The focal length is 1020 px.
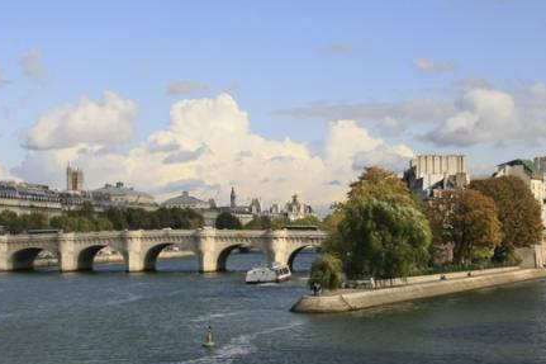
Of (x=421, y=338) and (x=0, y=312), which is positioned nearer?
(x=421, y=338)

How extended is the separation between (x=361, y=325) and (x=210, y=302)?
18.9 m

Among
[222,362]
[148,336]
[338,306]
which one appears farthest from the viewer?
[338,306]

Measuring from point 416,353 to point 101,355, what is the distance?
1410cm

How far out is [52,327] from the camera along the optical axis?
58.1m

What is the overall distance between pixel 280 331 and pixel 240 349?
6954 mm

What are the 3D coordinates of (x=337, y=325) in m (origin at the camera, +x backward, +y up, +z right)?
(-56.95, -8.03, 3.62)

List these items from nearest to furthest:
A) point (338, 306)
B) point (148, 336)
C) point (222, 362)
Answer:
point (222, 362) < point (148, 336) < point (338, 306)

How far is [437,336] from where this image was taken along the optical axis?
51.5 m

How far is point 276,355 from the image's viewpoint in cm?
4507

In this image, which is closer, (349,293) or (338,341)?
(338,341)

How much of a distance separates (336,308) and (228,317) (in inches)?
267

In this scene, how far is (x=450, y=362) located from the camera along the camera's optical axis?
42.7 m

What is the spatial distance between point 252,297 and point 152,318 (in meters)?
16.3

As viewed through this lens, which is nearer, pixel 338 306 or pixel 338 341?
pixel 338 341

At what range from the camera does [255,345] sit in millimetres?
48602

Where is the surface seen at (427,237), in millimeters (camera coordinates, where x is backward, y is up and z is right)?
(-75495, -4155, 11508)

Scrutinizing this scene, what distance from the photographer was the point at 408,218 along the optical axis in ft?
244

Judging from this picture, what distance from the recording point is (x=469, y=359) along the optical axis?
1706 inches

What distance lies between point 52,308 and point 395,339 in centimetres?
2891

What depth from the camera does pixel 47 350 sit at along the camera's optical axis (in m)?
48.4

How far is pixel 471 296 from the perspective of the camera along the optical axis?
77888 millimetres

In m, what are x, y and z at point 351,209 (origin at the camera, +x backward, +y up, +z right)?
(-73.95, -2.03, 5.71)
